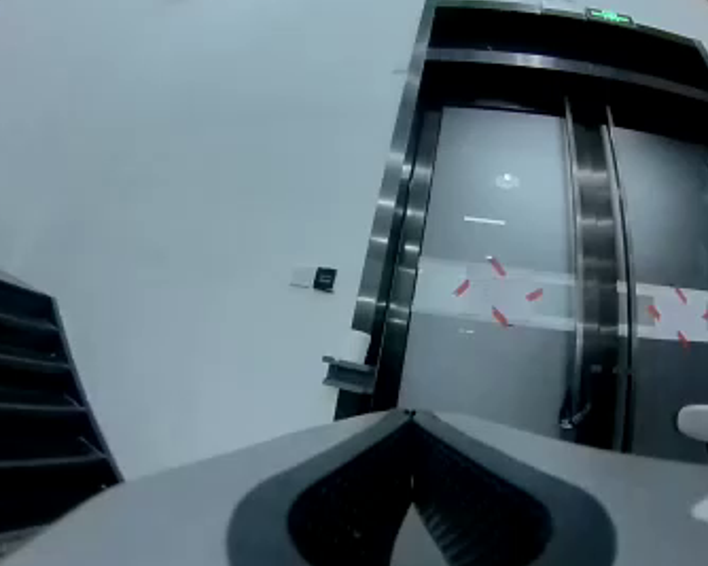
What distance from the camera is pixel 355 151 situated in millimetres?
1399

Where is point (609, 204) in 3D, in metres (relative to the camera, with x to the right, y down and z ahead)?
(1.189, -0.354, 1.178)

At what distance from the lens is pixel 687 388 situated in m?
0.897

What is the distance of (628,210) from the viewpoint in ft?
3.744

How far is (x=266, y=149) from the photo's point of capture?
60.66 inches

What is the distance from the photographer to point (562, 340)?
3.675 feet

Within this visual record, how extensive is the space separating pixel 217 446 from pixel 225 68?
221.7 centimetres

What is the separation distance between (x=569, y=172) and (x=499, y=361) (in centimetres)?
98.7

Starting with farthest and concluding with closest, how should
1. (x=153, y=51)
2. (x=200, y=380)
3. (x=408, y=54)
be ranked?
(x=153, y=51) → (x=408, y=54) → (x=200, y=380)

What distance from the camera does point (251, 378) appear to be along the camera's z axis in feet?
4.083

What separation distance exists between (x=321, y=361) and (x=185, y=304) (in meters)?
0.710

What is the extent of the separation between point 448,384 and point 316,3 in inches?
105.68

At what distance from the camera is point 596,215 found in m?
1.183

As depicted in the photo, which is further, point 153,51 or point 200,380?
point 153,51

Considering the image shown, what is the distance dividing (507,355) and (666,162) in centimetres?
137.6

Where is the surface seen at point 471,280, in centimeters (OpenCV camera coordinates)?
(49.5, -0.4, 129.0)

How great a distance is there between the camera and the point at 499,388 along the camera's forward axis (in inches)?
45.29

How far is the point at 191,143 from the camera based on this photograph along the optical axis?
171.7 cm

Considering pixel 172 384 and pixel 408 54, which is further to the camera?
pixel 408 54

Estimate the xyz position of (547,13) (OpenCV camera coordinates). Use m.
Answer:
(1.129, -1.642, 1.317)

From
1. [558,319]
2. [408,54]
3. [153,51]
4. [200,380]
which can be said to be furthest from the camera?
[153,51]

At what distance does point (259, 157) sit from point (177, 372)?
1073 mm

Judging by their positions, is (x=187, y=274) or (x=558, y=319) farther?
(x=187, y=274)
